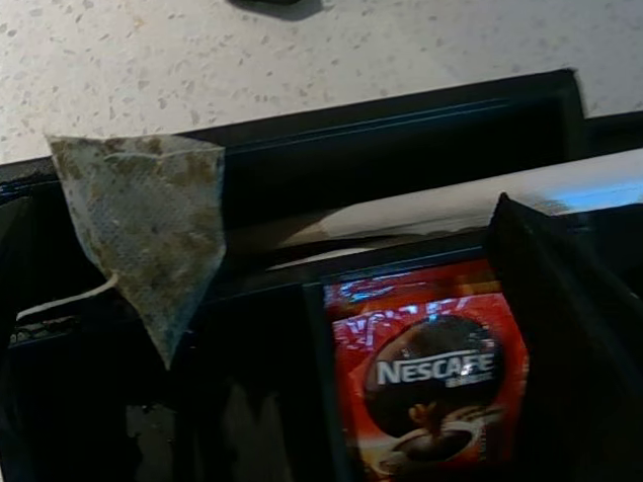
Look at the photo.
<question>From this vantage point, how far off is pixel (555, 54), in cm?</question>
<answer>29.1 centimetres</answer>
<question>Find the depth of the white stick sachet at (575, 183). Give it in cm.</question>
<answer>16.9 centimetres</answer>
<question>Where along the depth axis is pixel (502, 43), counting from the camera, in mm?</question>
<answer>286 millimetres</answer>
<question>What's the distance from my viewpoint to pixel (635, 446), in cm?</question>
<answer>8.3 centimetres</answer>
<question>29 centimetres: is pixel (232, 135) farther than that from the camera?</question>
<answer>nope</answer>
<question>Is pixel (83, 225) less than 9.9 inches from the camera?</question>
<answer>yep</answer>
